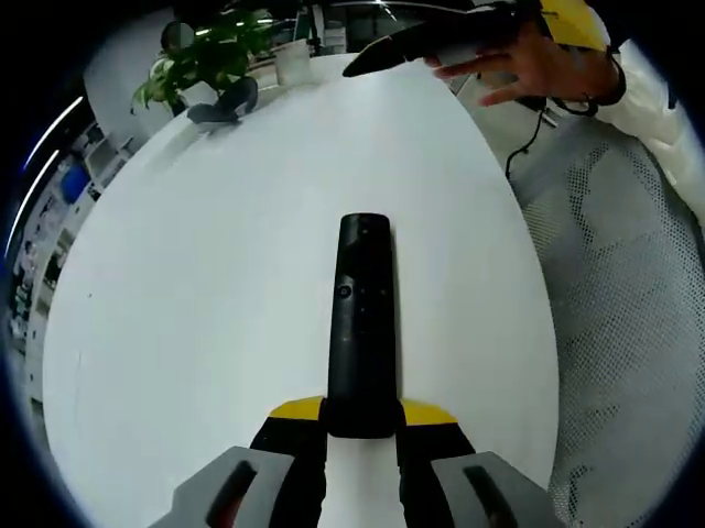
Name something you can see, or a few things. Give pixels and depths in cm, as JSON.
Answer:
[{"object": "white table", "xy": [198, 286], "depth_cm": 16.5}, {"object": "remote control", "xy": [361, 319], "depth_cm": 12.5}]

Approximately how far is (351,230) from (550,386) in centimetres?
18.4

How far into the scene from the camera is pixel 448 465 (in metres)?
0.051

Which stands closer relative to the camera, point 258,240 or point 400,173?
point 258,240

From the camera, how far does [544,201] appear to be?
18.0 centimetres

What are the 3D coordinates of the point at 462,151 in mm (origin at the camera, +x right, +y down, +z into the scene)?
(121, -163, 238)

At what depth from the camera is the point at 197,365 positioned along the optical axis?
0.135 metres

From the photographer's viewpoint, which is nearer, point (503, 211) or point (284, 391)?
point (284, 391)

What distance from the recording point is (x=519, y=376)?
0.123m

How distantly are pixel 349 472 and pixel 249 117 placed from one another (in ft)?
1.815

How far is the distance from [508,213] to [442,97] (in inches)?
14.01

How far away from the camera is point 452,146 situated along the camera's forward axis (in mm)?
242

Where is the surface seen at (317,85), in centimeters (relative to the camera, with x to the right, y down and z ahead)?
(-11.4, -48.3, 41.1)

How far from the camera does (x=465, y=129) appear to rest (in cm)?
27.2

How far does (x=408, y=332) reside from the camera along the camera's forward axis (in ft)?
0.473

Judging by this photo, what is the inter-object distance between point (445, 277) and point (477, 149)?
210 millimetres

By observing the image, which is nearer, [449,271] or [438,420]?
[438,420]

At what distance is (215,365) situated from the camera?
13.6 cm
